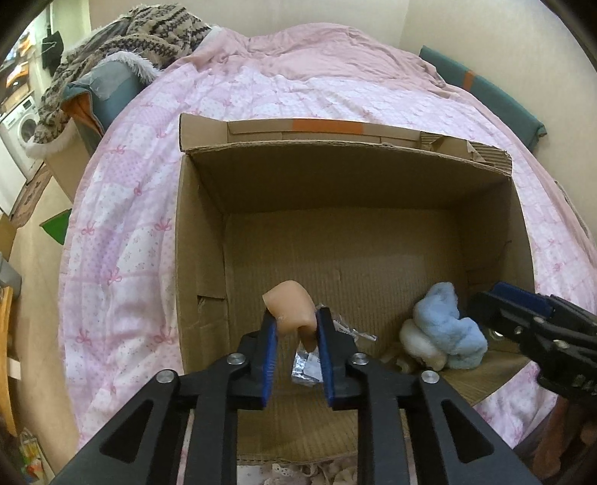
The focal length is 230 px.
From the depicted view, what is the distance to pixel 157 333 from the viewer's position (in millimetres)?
195

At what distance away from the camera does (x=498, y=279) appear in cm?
17.8

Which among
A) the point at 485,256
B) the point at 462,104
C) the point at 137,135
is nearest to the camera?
the point at 485,256

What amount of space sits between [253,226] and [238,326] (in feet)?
0.304

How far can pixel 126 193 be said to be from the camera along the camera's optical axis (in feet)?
0.795

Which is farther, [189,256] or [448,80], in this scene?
[448,80]

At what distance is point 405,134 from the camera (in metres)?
0.299

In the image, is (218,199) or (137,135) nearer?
(218,199)

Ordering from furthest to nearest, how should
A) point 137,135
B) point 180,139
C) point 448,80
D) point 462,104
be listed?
point 448,80
point 462,104
point 137,135
point 180,139

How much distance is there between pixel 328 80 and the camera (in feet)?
2.127

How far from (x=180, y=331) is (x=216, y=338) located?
61 mm

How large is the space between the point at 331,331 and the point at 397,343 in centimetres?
14.0

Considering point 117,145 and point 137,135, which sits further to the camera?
point 137,135

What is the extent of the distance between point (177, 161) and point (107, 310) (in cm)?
23.2

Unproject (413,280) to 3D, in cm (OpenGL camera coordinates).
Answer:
(11.9, -3.9, -21.9)

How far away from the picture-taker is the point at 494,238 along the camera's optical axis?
18.3 cm

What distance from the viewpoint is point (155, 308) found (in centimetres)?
20.4

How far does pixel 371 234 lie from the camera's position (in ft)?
0.745

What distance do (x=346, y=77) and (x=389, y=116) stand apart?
0.392 metres

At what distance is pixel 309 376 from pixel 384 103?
65.6 cm

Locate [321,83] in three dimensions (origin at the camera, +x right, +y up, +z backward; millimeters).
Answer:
(73, 508, -619)

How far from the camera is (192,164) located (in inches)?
4.93

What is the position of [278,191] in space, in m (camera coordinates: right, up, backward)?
(-0.016, 0.040, -0.182)
